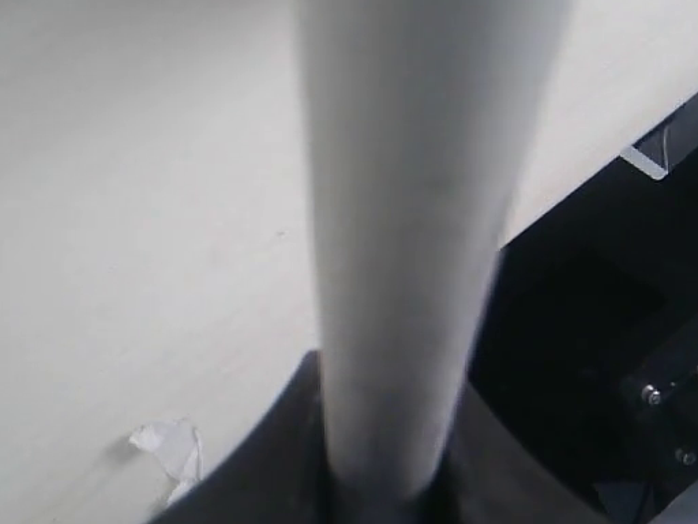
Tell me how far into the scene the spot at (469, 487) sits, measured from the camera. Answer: Around 76 mm
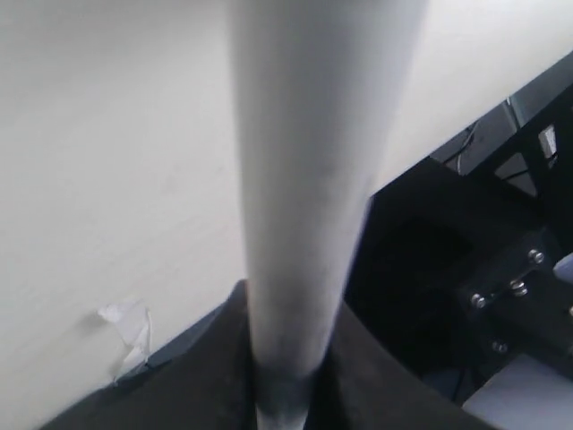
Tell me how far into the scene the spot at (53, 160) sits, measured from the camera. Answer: Around 221 mm
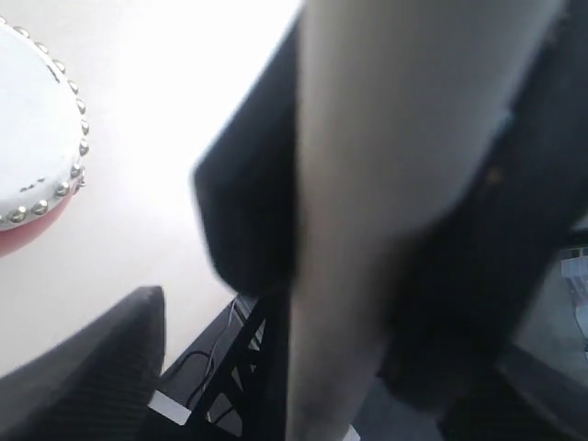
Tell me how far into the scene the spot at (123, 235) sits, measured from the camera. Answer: Around 366 mm
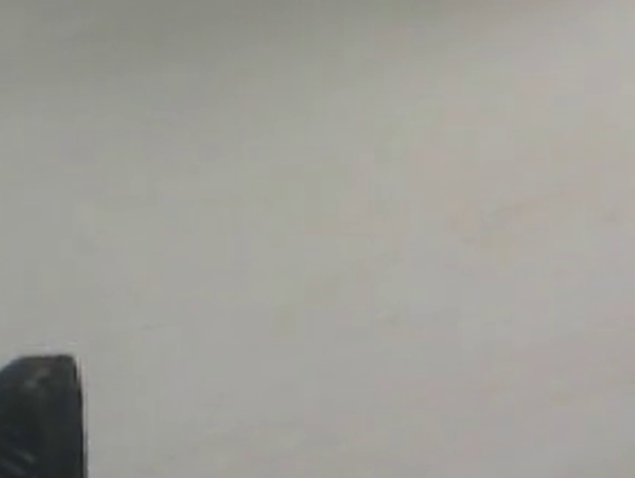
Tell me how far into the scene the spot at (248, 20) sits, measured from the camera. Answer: Around 249 mm
